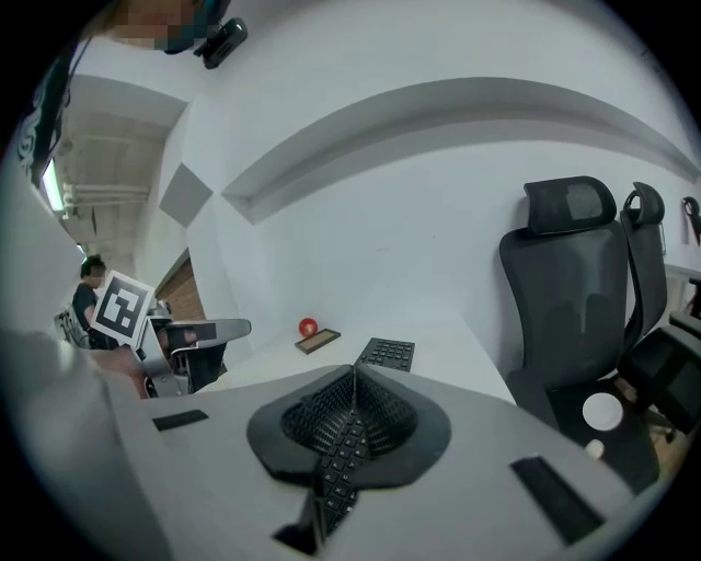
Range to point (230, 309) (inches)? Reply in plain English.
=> In camera coordinates, point (230, 309) has a depth of 25.7 in.
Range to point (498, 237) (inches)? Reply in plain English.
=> In camera coordinates, point (498, 237) has a depth of 17.1 in.
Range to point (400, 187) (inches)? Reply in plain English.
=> In camera coordinates, point (400, 187) has a depth of 20.2 in.
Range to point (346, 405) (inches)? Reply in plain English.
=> In camera coordinates, point (346, 405) has a depth of 3.6 in.
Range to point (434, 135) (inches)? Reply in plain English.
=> In camera coordinates, point (434, 135) has a depth of 17.0 in.
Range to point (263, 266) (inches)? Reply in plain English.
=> In camera coordinates, point (263, 266) has a depth of 30.8 in.
